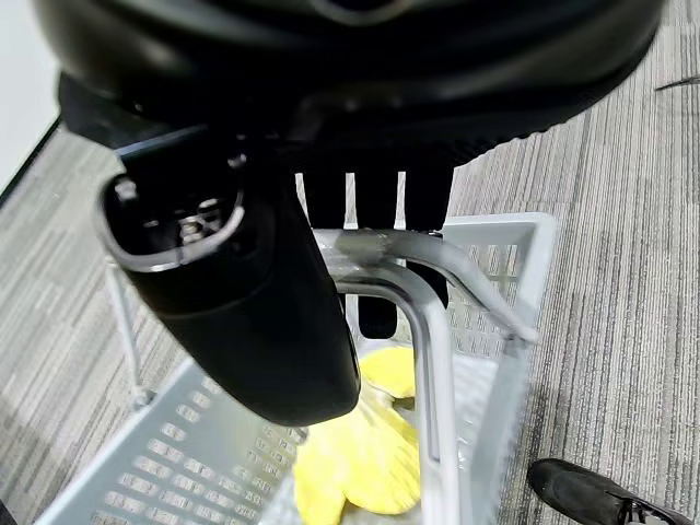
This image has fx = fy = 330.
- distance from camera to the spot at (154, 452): 27cm.
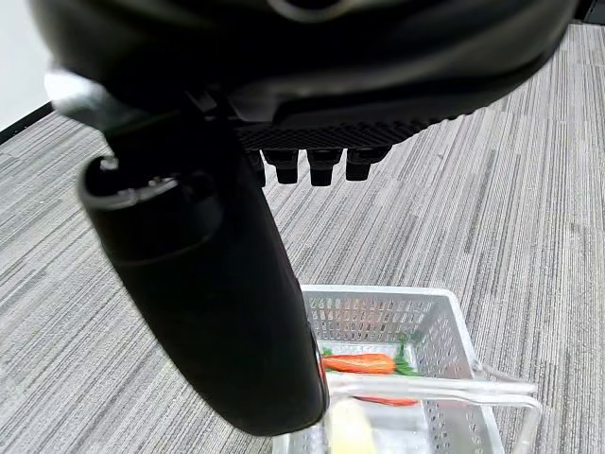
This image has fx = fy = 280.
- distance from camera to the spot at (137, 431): 58cm.
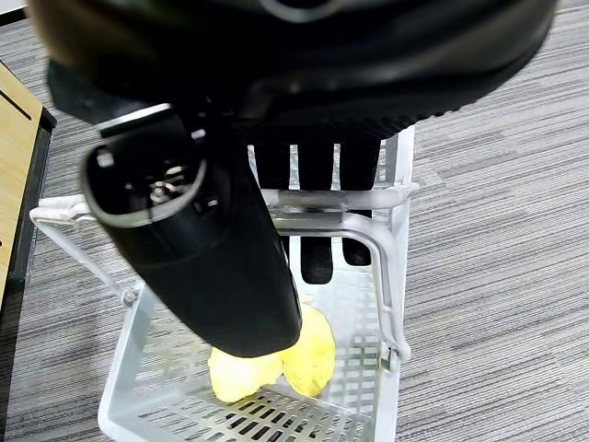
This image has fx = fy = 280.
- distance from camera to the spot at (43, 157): 95cm.
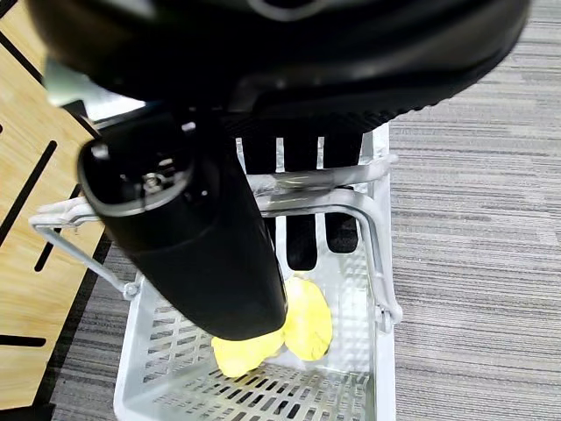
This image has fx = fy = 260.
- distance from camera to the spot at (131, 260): 7cm.
